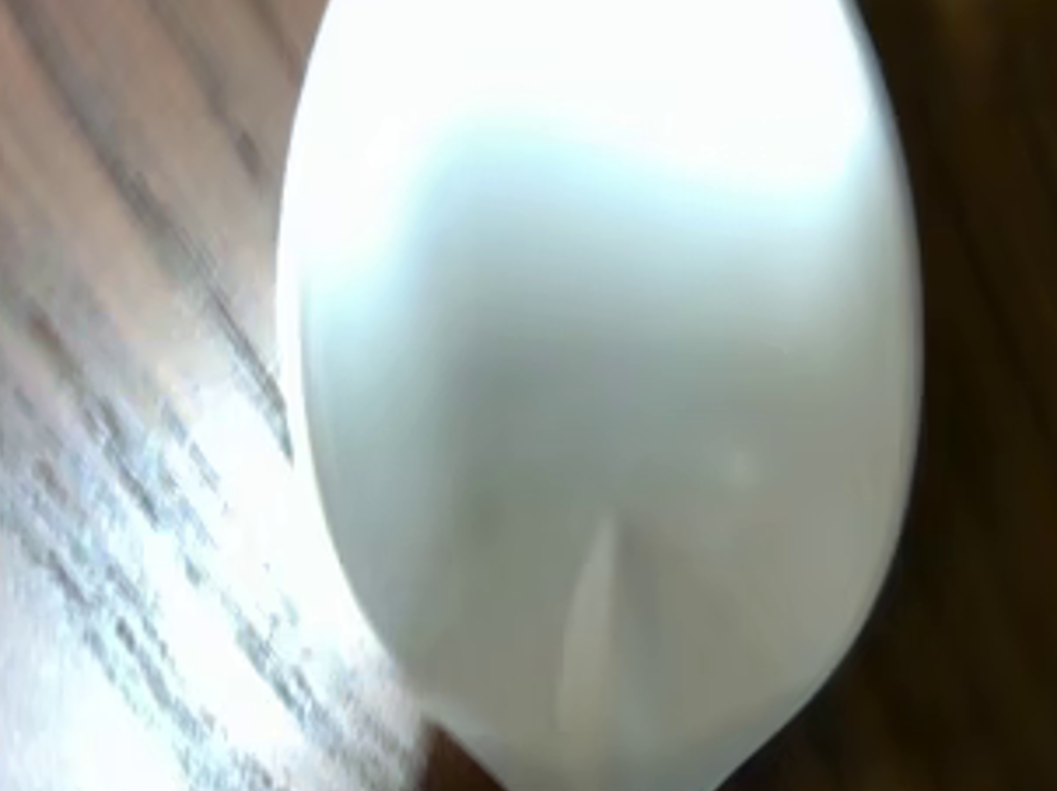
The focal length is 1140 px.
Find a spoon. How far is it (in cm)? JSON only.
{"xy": [600, 236], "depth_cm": 6.6}
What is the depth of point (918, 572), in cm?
8.3
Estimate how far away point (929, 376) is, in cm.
7.7
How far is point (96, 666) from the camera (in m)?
0.086
